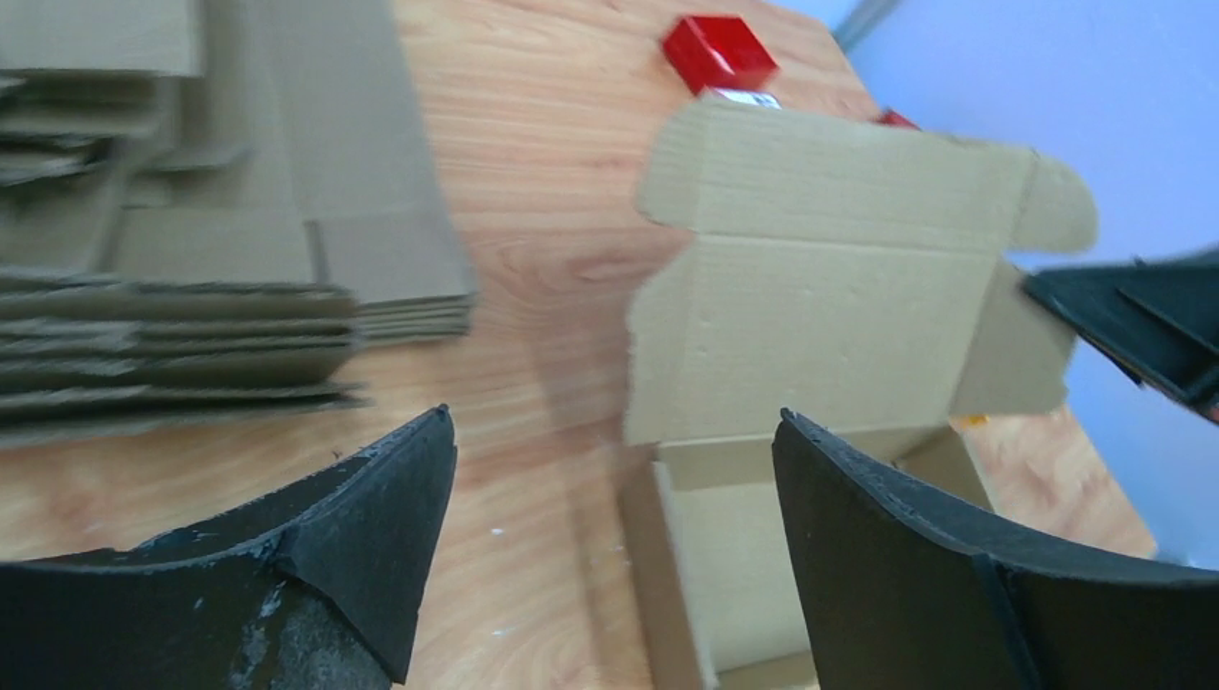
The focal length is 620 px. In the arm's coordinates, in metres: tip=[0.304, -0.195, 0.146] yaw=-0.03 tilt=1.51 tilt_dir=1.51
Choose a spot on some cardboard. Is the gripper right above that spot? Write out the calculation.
Cardboard: at (835, 308)
Where the gripper would land: (446, 562)
Offset right in the image ≈ 0.125 m
Offset up in the image ≈ 0.103 m
Image right, in the arm's axes = (cos(yaw), sin(yaw)) = (cos(-0.03), sin(-0.03)) = (1.000, -0.030)
Image up, in the arm's axes = (-sin(yaw), cos(yaw)) = (0.030, 1.000)
Move = offset right × image right + offset up × image up = 0.125 × (1.000, -0.030) + 0.103 × (0.030, 1.000) = (0.128, 0.099) m
Goal = tip + move = (0.304, -0.195) + (0.128, 0.099) = (0.432, -0.096) m
Distance to move = √(0.128² + 0.099²) = 0.162 m
Lined up (within 0.02 m)? 0.162 ≥ 0.02, so no
